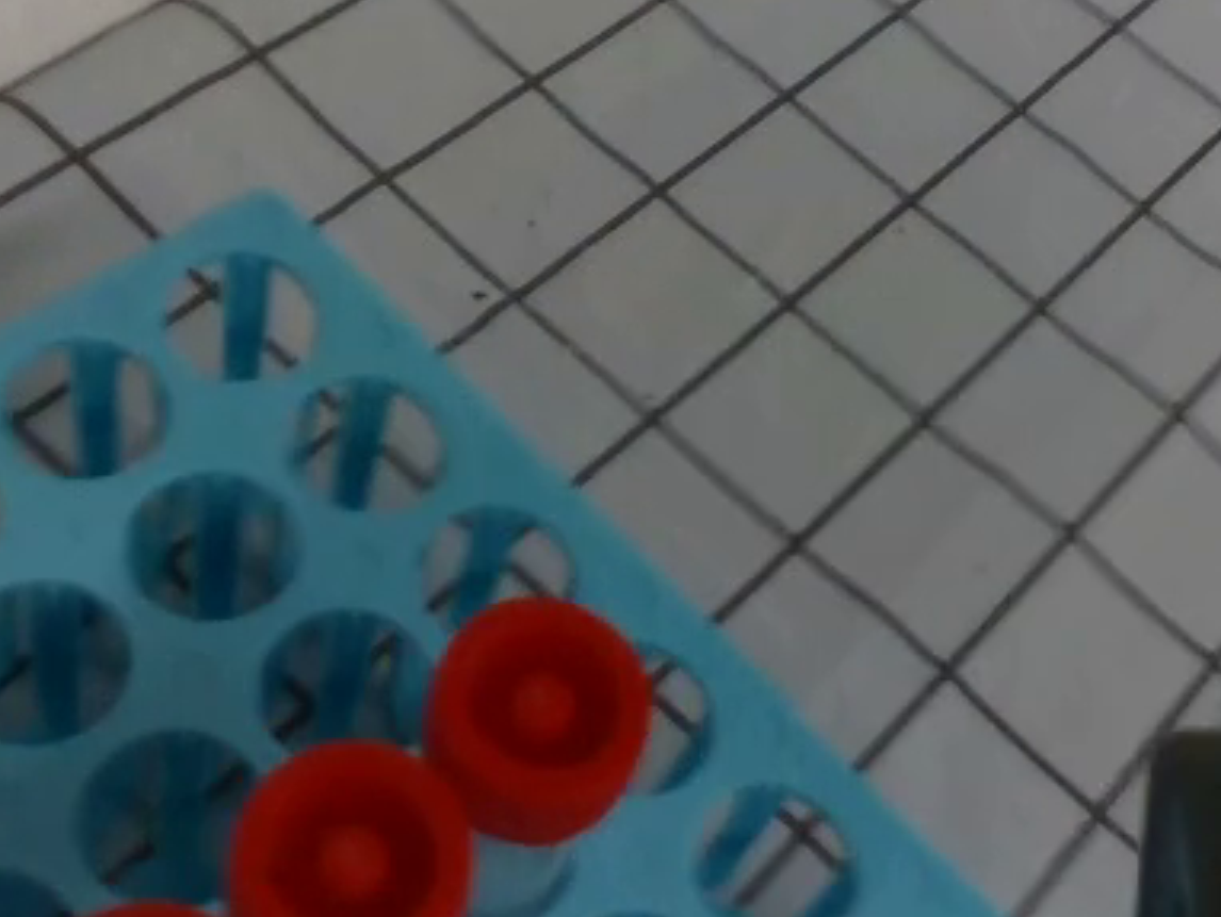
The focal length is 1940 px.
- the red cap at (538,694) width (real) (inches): 1
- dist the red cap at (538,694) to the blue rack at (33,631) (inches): 4
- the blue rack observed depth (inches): 12
